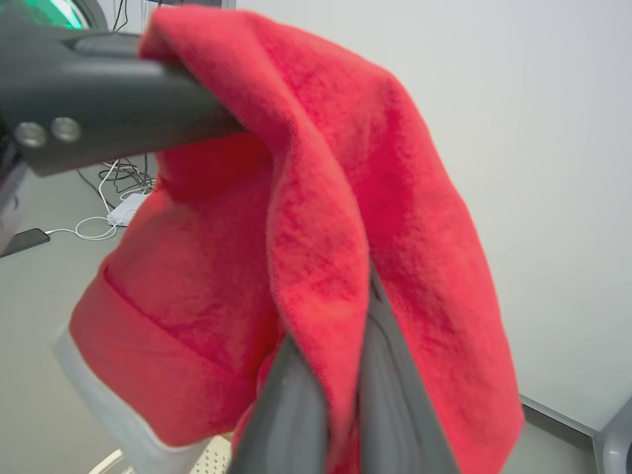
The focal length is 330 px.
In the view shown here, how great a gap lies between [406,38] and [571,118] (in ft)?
0.913

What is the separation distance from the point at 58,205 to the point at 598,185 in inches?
58.94

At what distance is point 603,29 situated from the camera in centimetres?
36.4

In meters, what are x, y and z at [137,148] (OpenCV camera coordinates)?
(-0.039, -0.020, 0.074)

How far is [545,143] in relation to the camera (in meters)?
0.444

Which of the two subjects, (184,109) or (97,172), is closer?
(184,109)

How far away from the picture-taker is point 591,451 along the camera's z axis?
0.580 meters

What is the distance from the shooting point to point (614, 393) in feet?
1.638

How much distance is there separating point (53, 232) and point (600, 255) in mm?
1371

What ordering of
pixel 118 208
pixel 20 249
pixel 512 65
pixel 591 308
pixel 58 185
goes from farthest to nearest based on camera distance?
1. pixel 58 185
2. pixel 118 208
3. pixel 20 249
4. pixel 591 308
5. pixel 512 65

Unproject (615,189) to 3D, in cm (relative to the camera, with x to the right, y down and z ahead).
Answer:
(42.8, -6.8, 41.2)

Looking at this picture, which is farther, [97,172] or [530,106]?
[97,172]

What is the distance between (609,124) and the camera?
0.392 metres

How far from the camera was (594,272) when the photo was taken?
1.511 feet

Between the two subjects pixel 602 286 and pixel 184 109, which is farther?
pixel 602 286

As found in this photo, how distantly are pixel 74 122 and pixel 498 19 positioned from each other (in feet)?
1.821

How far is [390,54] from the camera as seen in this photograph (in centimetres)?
52.5

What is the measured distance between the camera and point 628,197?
40.6 cm

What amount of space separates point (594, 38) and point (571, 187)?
200 millimetres

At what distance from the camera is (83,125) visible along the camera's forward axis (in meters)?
0.066

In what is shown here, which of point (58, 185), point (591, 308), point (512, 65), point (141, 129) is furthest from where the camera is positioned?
point (58, 185)

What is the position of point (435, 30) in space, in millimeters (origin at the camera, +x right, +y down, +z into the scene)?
(184, -321, 476)

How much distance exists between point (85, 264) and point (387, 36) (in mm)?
936
